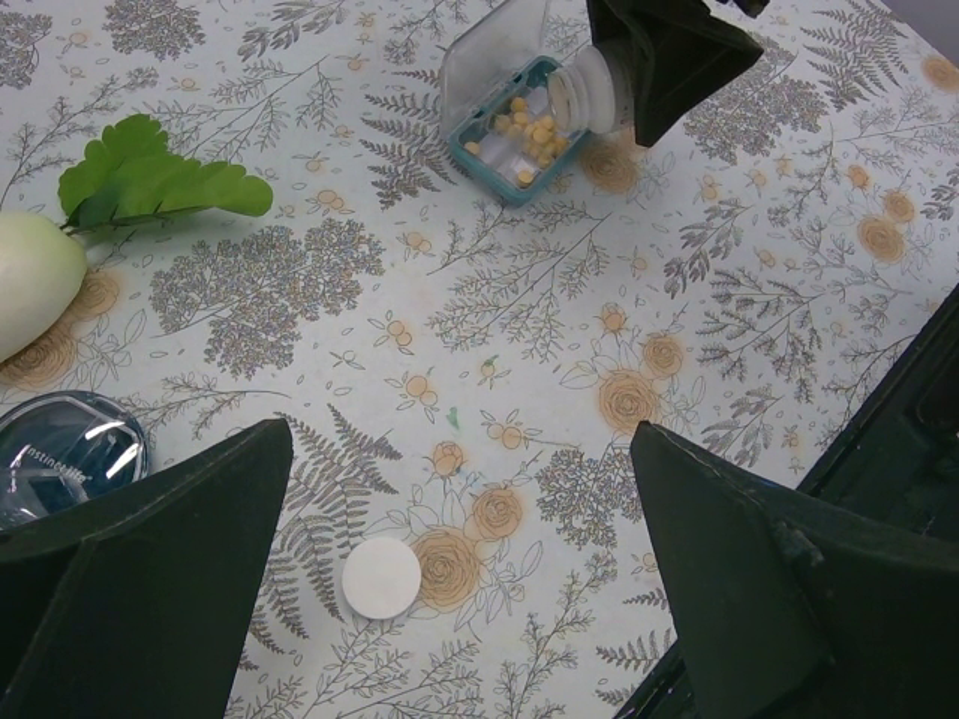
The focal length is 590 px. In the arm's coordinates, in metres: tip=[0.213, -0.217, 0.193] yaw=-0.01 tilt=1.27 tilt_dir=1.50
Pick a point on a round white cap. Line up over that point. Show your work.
Round white cap: pixel (381, 572)
Where the gripper would land: (395, 521)
Error right in the image ≈ -0.006 m
Error up in the image ≈ -0.026 m
Image right, in the arm's axes = (cos(yaw), sin(yaw)) = (cos(-0.01), sin(-0.01)) = (1.000, -0.010)
Image up, in the arm's axes = (-sin(yaw), cos(yaw)) = (0.010, 1.000)
Move = error right * image right + error up * image up = -0.006 * (1.000, -0.010) + (-0.026) * (0.010, 1.000) = (-0.006, -0.026) m
New position = tip + move = (0.213, -0.217) + (-0.006, -0.026) = (0.207, -0.243) m
Length of the move = sqrt((-0.006)^2 + (-0.026)^2) = 0.027 m
Lined up already (within 0.02 m)? 0.027 >= 0.02, so no
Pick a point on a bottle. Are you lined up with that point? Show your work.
Bottle: pixel (591, 90)
Where the gripper would land: (395, 521)
Error right in the image ≈ 0.090 m
Error up in the image ≈ 0.230 m
Image right, in the arm's axes = (cos(yaw), sin(yaw)) = (cos(-0.01), sin(-0.01)) = (1.000, -0.010)
Image up, in the arm's axes = (-sin(yaw), cos(yaw)) = (0.010, 1.000)
Move = error right * image right + error up * image up = 0.090 * (1.000, -0.010) + 0.230 * (0.010, 1.000) = (0.092, 0.229) m
New position = tip + move = (0.213, -0.217) + (0.092, 0.229) = (0.305, 0.012) m
Length of the move = sqrt(0.092^2 + 0.229^2) = 0.247 m
Lined up (within 0.02 m)? 0.247 >= 0.02, so no
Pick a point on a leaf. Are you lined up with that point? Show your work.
Leaf: pixel (138, 135)
Where the gripper would land: (395, 521)
Error right in the image ≈ -0.164 m
Error up in the image ≈ 0.212 m
Image right, in the arm's axes = (cos(yaw), sin(yaw)) = (cos(-0.01), sin(-0.01)) = (1.000, -0.010)
Image up, in the arm's axes = (-sin(yaw), cos(yaw)) = (0.010, 1.000)
Move = error right * image right + error up * image up = -0.164 * (1.000, -0.010) + 0.212 * (0.010, 1.000) = (-0.162, 0.214) m
New position = tip + move = (0.213, -0.217) + (-0.162, 0.214) = (0.051, -0.003) m
Length of the move = sqrt((-0.162)^2 + 0.214^2) = 0.268 m
Lined up (within 0.02 m)? 0.268 >= 0.02, so no
